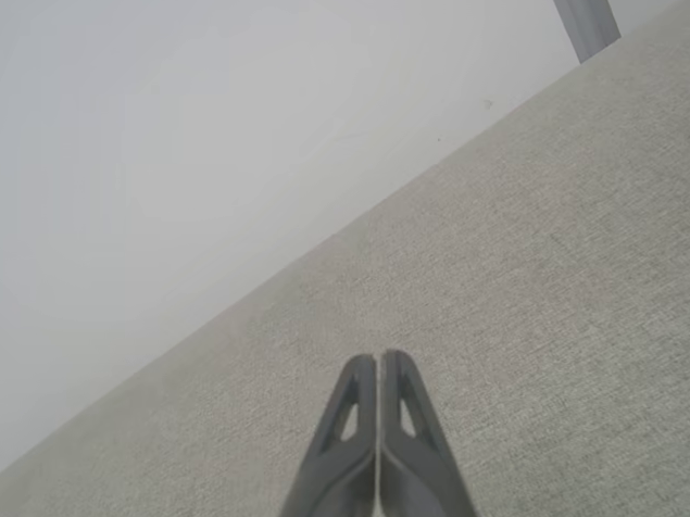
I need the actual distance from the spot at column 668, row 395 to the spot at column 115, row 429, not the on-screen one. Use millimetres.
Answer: Looks like 415 millimetres.
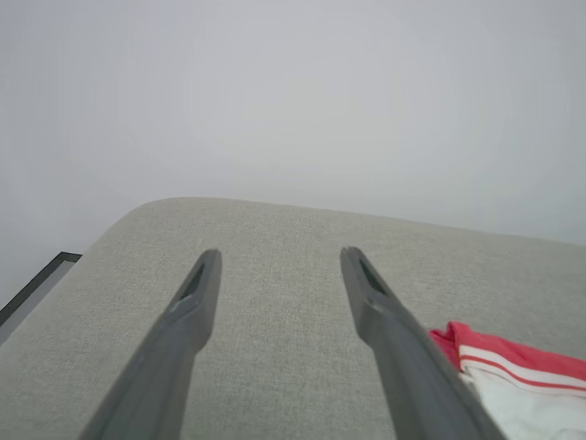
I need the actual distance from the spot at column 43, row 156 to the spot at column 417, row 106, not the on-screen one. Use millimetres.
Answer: Looks like 711 millimetres.
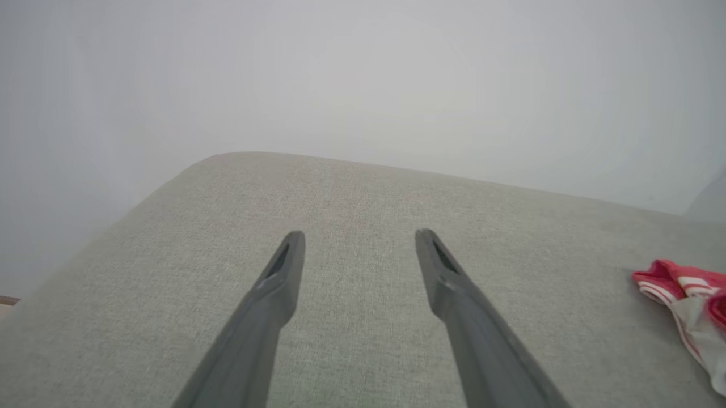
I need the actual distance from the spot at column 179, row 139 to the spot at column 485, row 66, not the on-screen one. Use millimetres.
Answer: Looks like 638 millimetres.
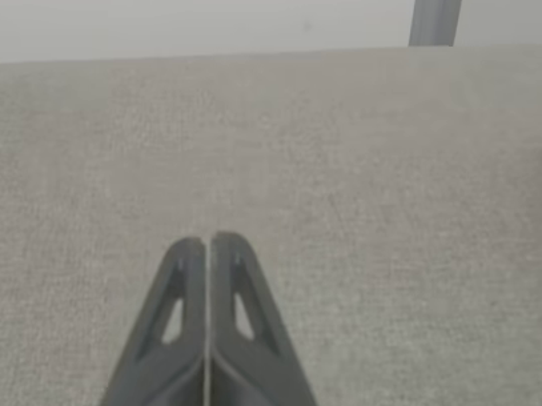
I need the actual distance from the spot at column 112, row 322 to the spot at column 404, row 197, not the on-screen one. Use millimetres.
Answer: Looks like 143 millimetres.
